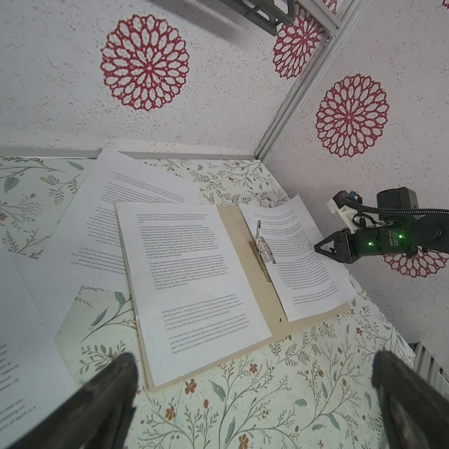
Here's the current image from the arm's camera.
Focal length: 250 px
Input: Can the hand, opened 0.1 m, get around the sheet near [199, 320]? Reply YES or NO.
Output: NO
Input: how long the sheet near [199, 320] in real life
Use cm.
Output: about 29.8 cm
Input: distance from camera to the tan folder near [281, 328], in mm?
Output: about 475 mm
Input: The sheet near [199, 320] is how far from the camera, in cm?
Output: about 40.0 cm
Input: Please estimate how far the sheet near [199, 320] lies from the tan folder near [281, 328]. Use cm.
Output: about 16.2 cm
